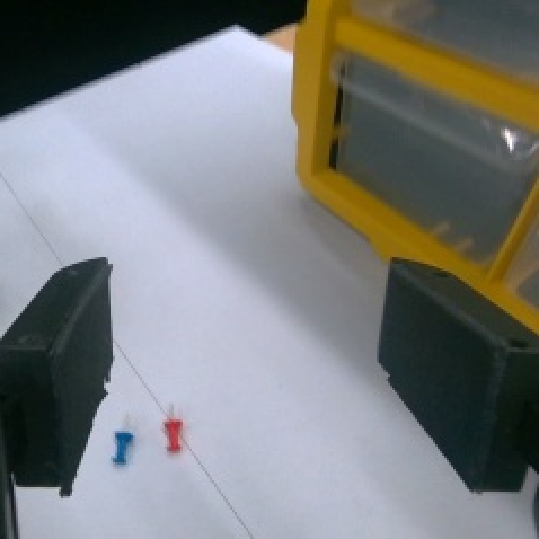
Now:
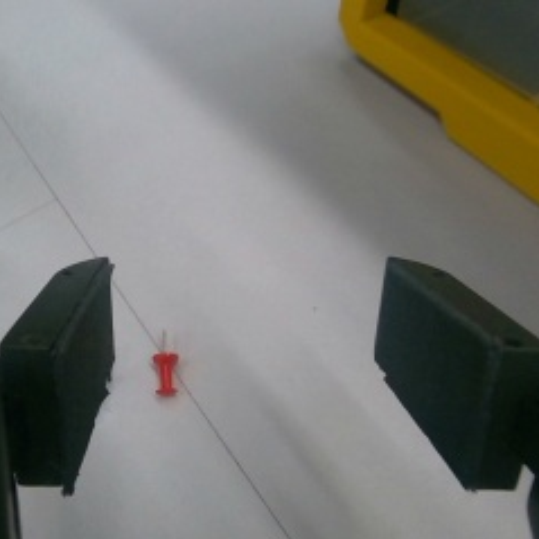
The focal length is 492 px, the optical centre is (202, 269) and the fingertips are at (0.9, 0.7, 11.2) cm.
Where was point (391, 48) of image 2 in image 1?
[332, 194]
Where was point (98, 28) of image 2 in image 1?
[119, 173]
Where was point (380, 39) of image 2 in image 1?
[324, 188]
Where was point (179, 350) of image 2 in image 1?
[183, 418]
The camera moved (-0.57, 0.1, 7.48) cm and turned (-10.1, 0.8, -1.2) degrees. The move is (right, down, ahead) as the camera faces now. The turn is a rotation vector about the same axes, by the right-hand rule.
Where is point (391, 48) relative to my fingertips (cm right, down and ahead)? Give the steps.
In image 1: (332, 194)
Lens distortion: small
Without the rotation = (332, 194) rotated by (10.1, -0.8, 1.2) degrees = (333, 105)
Parallax in x = 333 - 391 = -58 px
Pixels from centre = 333 - 202 = 131 px
Depth = (focal length * move right - pixels from centre * move ahead) / parallax = (492 * (-0.57) - 131 * 7.48) / (-58) = (-280.44 - 979.88) / (-58) = -1260.32 / (-58) = 21.7 cm
Right of the camera ≈ 8.4 cm
Down from the camera ≈ -9.9 cm
Offset = (right, down, depth) - fingertips = (8.4, -9.9, 21.7) - (0.9, 0.7, 11.2) = (7.5, -10.6, 10.5) cm
Between the fingers? no
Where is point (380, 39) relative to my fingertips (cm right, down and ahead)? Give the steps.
In image 1: (324, 188)
Lens distortion: small
Without the rotation = (324, 188) rotated by (10.1, -0.8, 1.2) degrees = (325, 98)
Parallax in y = 98 - 39 = 59 px
Pixels from centre = 98 - 269 = -171 px
Depth = (focal length * move down - pixels from centre * move ahead) / parallax = (492 * 0.1 - (-171) * 7.48) / 59 = (49.2 - (-1279.08)) / 59 = 1328.28 / 59 = 22.5 cm
Right of the camera = (x - centre x) * depth / focal length = (380 - 202) * 22.5 / 492 = 8.1 cm
Down from the camera = (y - centre y) * depth / focal length = (39 - 269) * 22.5 / 492 = -10.5 cm
Offset = (right, down, depth) - fingertips = (8.1, -10.5, 22.5) - (0.9, 0.7, 11.2) = (7.2, -11.2, 11.3) cm
Between the fingers? no
